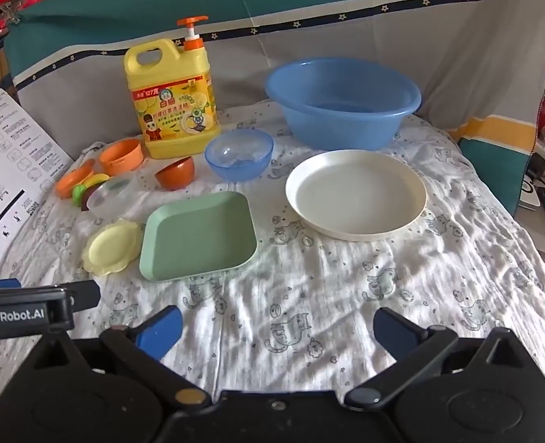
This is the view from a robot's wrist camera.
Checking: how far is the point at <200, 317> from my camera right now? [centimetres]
28.0 centimetres
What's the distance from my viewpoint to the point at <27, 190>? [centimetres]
52.6 centimetres
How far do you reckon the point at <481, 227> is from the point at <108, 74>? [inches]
31.5 inches
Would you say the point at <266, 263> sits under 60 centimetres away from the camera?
Yes
